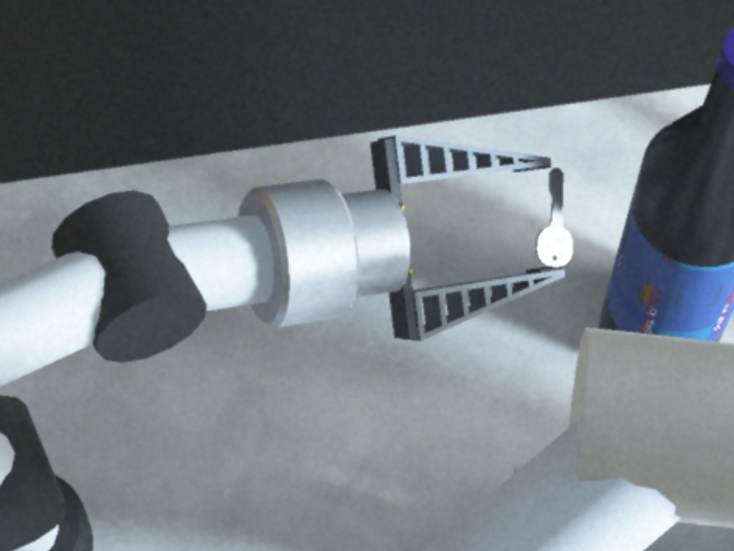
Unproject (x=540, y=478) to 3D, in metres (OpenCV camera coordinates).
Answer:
(0.052, 0.061, 0.527)

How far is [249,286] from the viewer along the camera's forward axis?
2.914 ft

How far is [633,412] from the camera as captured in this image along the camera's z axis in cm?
51.6

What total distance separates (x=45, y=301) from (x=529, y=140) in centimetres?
44.3

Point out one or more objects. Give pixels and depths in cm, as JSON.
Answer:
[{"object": "bottle", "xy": [702, 202], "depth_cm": 91.9}, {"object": "key", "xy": [554, 233], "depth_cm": 97.5}]

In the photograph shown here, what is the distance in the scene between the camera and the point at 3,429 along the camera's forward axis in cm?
92.3

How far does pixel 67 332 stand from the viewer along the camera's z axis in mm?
844

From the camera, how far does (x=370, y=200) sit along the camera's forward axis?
36.07 inches

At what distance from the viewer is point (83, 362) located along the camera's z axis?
3.598 feet

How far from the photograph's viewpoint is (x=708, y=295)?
992mm

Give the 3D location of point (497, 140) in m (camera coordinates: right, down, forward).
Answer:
(0.088, -0.091, 1.178)

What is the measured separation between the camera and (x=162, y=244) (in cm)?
86.7
